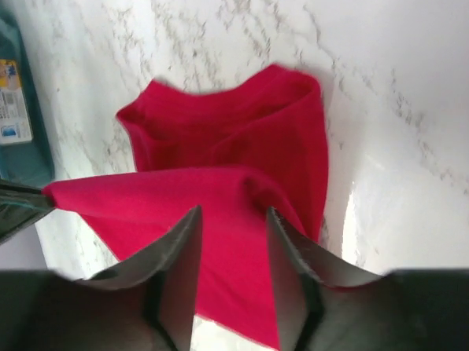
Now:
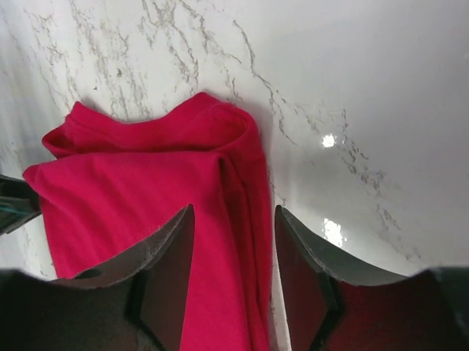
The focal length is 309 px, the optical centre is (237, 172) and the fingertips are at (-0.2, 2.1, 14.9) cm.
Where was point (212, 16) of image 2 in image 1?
[285, 2]
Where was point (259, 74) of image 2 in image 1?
[323, 47]
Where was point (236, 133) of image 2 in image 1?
[300, 94]
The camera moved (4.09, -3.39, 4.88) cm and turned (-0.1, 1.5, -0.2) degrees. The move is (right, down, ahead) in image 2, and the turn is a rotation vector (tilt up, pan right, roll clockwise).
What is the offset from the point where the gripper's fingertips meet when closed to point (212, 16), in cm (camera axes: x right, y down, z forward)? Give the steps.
Match in image 1: (285, 2)
Lens distortion: small
Corrected for the turn = (285, 2) rotated by (0.1, -1.5, 0.2) degrees = (277, 2)
Parallax in x = 277 − 212 = 65 px
Pixels from centre = 277 − 237 = 40 px
Depth = (focal length × move right − pixels from centre × move ahead) / parallax = (309 × 4.09 − 40 × 4.88) / 65 = (1263.81 − 195.2) / 65 = 1068.61 / 65 = 16.4 cm
Right of the camera ≈ -1.3 cm
Down from the camera ≈ -8.5 cm
Offset = (right, down, depth) − fingertips = (-1.3, -8.5, 16.4) − (-0.2, 2.1, 14.9) = (-1.1, -10.6, 1.5) cm
Between the fingers? no
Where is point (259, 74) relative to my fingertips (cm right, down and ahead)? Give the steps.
Match in image 1: (323, 47)
Lens distortion: small
Corrected for the turn = (323, 47) rotated by (0.1, -1.5, 0.2) degrees = (315, 48)
Parallax in x = 315 − 259 = 56 px
Pixels from centre = 315 − 237 = 78 px
Depth = (focal length × move right − pixels from centre × move ahead) / parallax = (309 × 4.09 − 78 × 4.88) / 56 = (1263.81 − 380.64) / 56 = 883.17 / 56 = 15.8 cm
Right of the camera = (x − centre x) × depth / focal length = (259 − 237) × 15.8 / 309 = 1.1 cm
Down from the camera = (y − centre y) × depth / focal length = (74 − 172) × 15.8 / 309 = -5.0 cm
Offset = (right, down, depth) − fingertips = (1.1, -5.0, 15.8) − (-0.2, 2.1, 14.9) = (1.3, -7.1, 0.9) cm
Between the fingers? no
